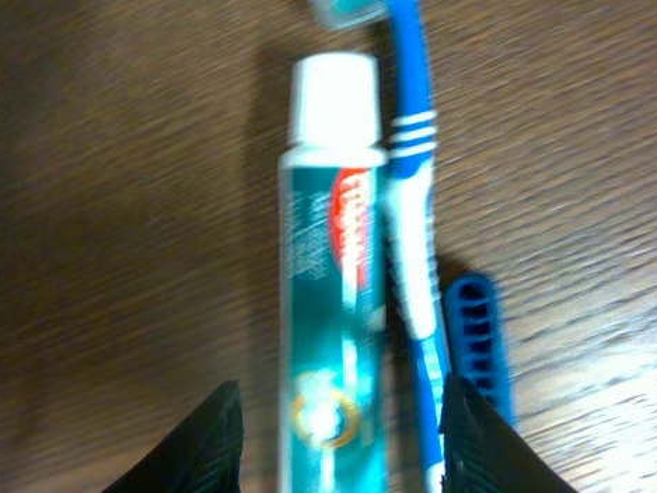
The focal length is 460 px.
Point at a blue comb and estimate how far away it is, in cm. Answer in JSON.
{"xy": [474, 313], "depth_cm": 10.8}
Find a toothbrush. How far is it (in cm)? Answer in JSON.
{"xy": [408, 192], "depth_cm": 10.3}
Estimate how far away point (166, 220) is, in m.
0.118
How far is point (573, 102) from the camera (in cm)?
11.1
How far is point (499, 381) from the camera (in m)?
0.107
